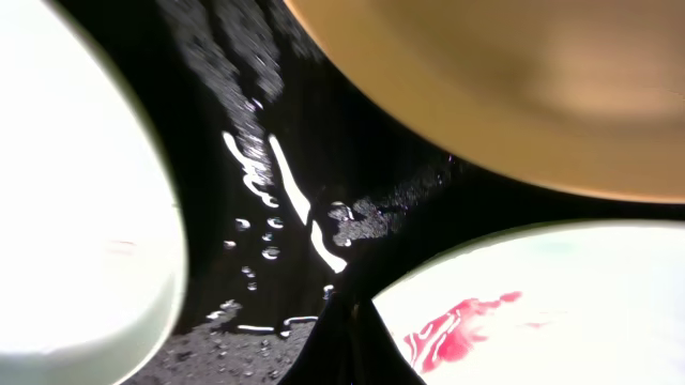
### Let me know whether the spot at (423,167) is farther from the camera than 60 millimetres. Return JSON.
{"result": true}

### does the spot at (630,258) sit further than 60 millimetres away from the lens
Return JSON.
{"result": true}

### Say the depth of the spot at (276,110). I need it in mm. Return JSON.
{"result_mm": 99}

